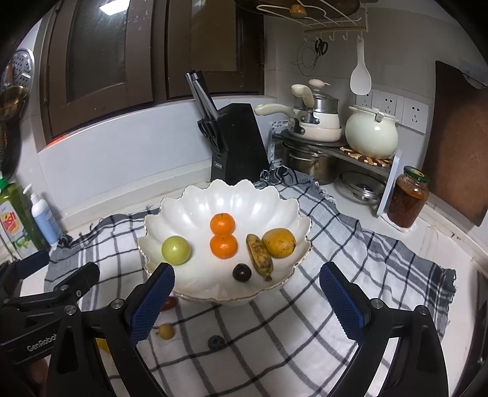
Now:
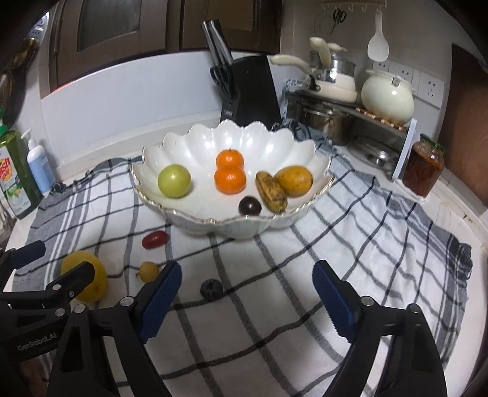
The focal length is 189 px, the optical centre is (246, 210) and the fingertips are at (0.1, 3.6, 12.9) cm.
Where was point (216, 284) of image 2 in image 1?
[220, 340]
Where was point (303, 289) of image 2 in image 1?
[287, 338]
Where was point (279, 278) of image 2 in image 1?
[267, 330]
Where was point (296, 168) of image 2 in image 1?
[280, 234]
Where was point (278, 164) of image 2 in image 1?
[265, 223]
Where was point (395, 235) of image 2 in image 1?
[373, 279]
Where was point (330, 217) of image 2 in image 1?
[312, 271]
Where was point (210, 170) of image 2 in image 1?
[206, 232]
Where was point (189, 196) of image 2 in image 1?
[190, 261]
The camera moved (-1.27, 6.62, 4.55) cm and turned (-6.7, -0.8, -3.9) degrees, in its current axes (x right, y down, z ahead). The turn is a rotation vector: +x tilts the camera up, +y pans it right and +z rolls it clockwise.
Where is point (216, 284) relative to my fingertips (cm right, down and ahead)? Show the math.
Same point in image 1: (220, 340)
Lens distortion: too large to triangulate
Depth ~ 16.4 cm
Right of the camera ~ -2.8 cm
Down from the camera ~ 6.9 cm
From the fingertips = (right, down, depth) - fingertips = (-2.8, 6.9, 16.4) - (0.1, 3.6, 12.9) = (-2.9, 3.3, 3.5) cm
Between the fingers? no
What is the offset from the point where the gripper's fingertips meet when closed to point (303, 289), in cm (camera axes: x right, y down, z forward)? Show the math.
Same point in image 1: (287, 338)
Lens distortion: too large to triangulate
Depth ~ 17.4 cm
Right of the camera ~ 5.8 cm
Down from the camera ~ 8.1 cm
From the fingertips = (right, down, depth) - fingertips = (5.8, 8.1, 17.4) - (0.1, 3.6, 12.9) = (5.7, 4.5, 4.5) cm
Between the fingers? no
